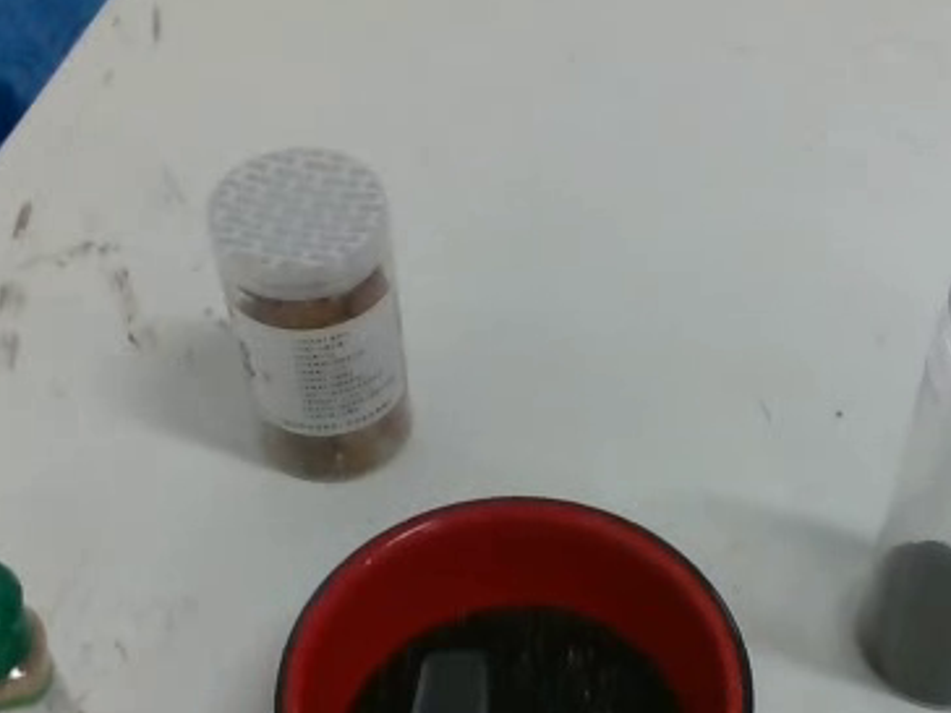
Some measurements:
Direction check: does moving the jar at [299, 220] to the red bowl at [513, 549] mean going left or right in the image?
right
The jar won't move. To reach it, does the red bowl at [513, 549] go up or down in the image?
up
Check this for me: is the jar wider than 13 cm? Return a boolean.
false
